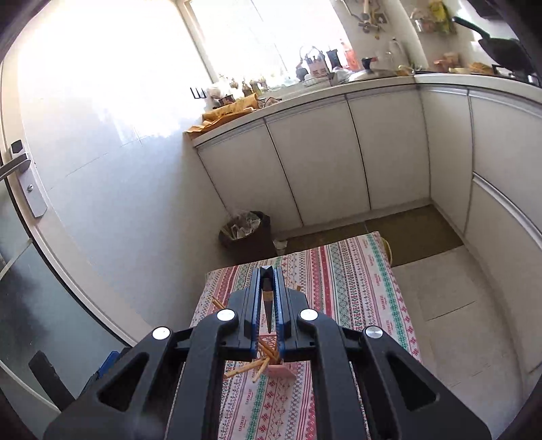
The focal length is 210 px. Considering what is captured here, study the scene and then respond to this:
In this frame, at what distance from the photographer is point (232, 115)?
0.880 meters

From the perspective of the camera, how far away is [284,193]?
1.088m

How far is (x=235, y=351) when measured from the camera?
0.213 feet

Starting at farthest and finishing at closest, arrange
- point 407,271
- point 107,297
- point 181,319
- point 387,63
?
point 387,63, point 407,271, point 181,319, point 107,297

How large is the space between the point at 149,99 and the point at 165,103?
11.4 cm

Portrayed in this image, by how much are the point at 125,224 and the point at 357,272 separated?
70.8 cm

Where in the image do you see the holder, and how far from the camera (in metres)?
(279,370), 0.326 metres

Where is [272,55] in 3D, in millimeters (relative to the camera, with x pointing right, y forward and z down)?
(36, 1185, -1264)

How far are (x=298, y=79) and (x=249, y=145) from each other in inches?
29.53

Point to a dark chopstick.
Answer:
[267, 314]

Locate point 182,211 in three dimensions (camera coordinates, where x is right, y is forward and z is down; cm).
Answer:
(-36.4, 84.3, -5.5)

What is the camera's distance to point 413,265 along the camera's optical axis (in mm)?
766

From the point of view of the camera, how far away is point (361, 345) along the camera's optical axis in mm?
64

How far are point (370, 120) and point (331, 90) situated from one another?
0.230 m

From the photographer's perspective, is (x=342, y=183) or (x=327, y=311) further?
(x=342, y=183)

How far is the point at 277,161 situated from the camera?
0.998m

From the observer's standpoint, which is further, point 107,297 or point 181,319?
point 181,319

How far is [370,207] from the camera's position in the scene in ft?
3.471

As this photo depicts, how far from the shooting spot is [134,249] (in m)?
0.569
